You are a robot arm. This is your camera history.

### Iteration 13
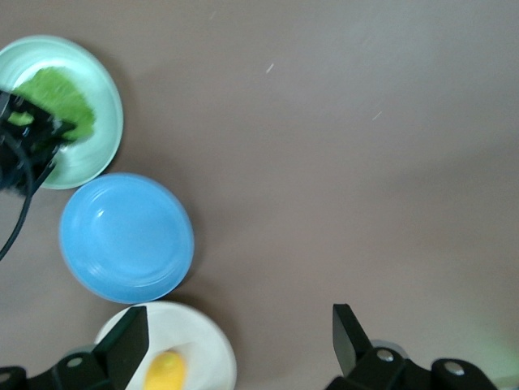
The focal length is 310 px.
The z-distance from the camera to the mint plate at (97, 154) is 43.9 centimetres.
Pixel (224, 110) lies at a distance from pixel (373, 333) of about 41.1 centimetres.

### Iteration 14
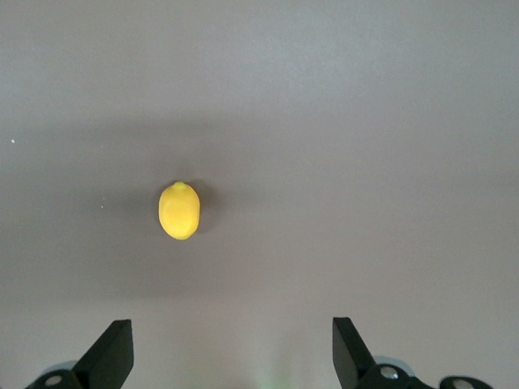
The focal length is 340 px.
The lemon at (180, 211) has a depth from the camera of 50.5 centimetres.
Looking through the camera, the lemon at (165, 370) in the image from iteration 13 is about 45.9 centimetres away.
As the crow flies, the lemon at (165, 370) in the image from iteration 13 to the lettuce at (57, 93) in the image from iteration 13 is 42.0 centimetres.
